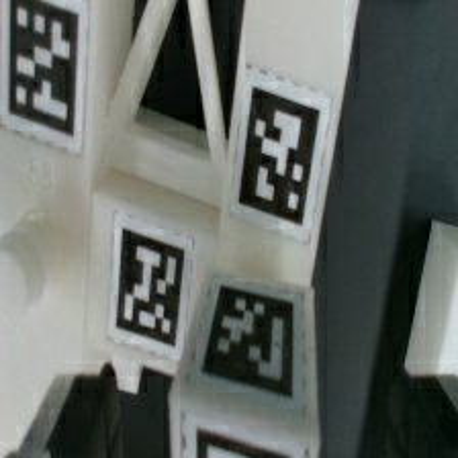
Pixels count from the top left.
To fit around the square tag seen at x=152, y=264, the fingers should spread 1.0 inches.
